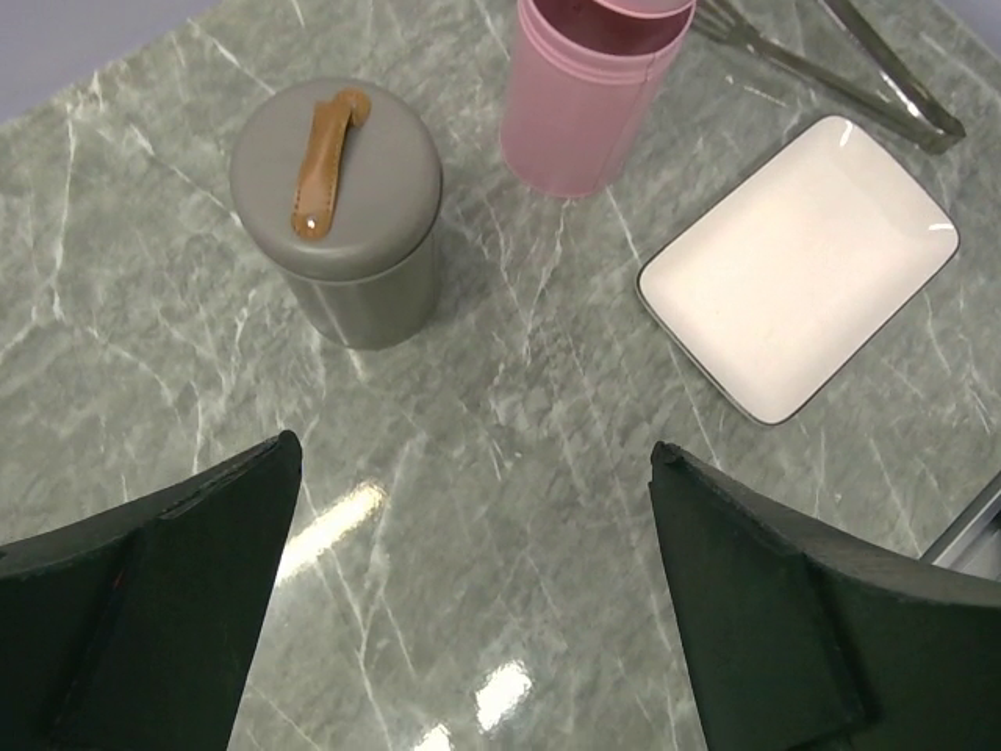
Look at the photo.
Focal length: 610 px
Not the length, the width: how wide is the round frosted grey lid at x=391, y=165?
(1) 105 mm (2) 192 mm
1
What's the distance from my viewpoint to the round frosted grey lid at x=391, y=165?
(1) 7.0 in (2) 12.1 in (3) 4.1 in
2
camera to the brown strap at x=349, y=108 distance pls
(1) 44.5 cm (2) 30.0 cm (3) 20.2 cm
2
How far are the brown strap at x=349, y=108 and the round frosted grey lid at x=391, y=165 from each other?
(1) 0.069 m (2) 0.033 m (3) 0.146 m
2
